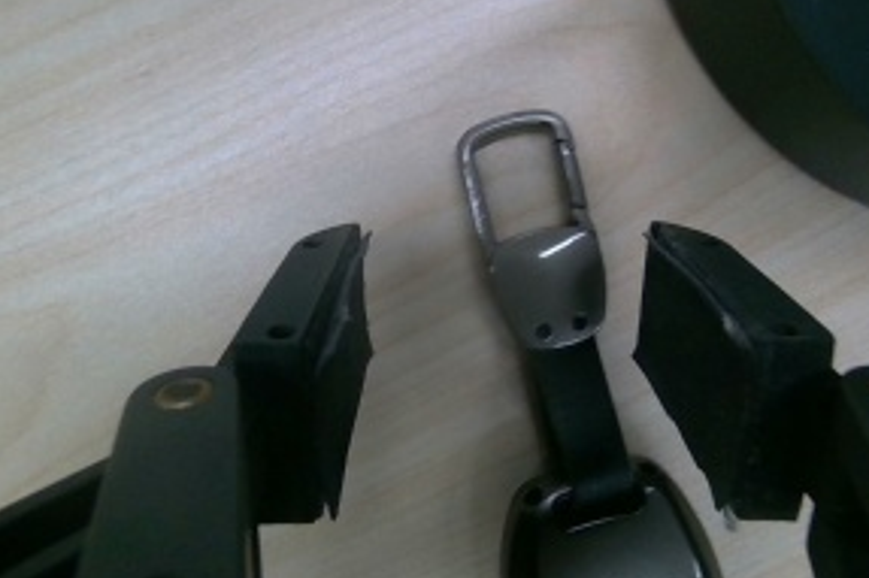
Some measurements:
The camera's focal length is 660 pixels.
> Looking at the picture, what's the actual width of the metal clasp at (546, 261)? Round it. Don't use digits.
two centimetres
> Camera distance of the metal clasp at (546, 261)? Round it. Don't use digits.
twelve centimetres
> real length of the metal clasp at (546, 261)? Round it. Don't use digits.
four centimetres
